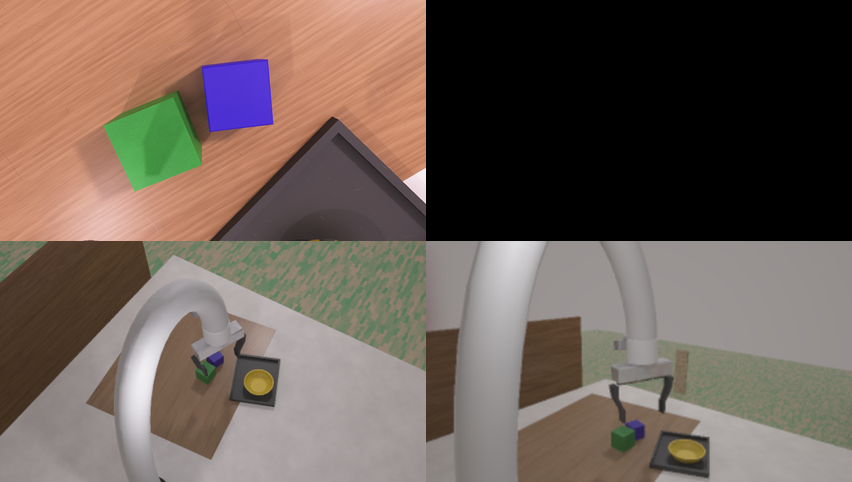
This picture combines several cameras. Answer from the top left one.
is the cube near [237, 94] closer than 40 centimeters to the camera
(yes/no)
Yes.
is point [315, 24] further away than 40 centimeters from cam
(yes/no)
No.
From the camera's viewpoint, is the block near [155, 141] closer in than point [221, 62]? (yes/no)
Yes.
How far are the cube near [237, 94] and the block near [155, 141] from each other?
5.1 centimeters.
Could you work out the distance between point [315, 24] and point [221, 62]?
6.3 centimeters.
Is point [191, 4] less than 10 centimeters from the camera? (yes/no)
No.
